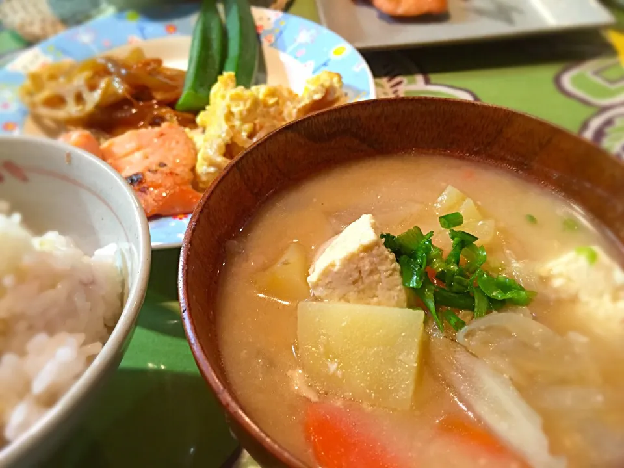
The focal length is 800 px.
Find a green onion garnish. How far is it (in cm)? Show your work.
Position in the image: (455, 273)
Edge pixels: (381, 236), (529, 301)
Apparent size = sqrt((529 - 381)**2 + (301 - 236)**2) = 162 px
Physical size ~ 4.4 cm
Distance from the camera = focal length * physical size / apparent size = 800 * 4.4 / 162 = 21.7 cm
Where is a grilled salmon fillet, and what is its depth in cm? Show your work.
Position in the image: (151, 165)
Edge pixels: (69, 132), (200, 194)
Apparent size = sqrt((200 - 69)**2 + (194 - 132)**2) = 145 px
Physical size ~ 5.9 cm
Distance from the camera = focal length * physical size / apparent size = 800 * 5.9 / 145 = 32.6 cm
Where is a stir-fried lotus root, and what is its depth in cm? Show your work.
Position in the image: (106, 92)
Edge pixels: (19, 91), (181, 92)
Apparent size = sqrt((181 - 19)**2 + (92 - 91)**2) = 162 px
Physical size ~ 7.5 cm
Distance from the camera = focal length * physical size / apparent size = 800 * 7.5 / 162 = 37.0 cm
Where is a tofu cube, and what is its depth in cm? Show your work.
Position in the image: (358, 269)
Edge pixels: (320, 253), (405, 291)
Apparent size = sqrt((405 - 320)**2 + (291 - 253)**2) = 93 px
Physical size ~ 2.5 cm
Distance from the camera = focal length * physical size / apparent size = 800 * 2.5 / 93 = 21.5 cm
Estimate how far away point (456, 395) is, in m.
0.209
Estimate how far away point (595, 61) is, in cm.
40.0
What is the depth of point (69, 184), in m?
0.244
